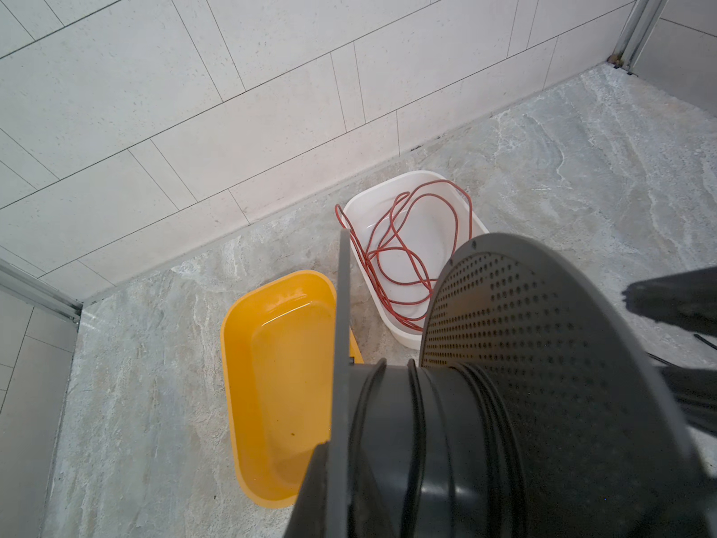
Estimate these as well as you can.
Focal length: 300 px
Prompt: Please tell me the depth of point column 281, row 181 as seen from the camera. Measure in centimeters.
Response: 57.1 cm

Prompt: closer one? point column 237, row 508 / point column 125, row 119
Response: point column 237, row 508

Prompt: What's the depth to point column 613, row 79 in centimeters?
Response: 60.8 cm

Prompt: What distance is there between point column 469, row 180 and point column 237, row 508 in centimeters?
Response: 56.0 cm

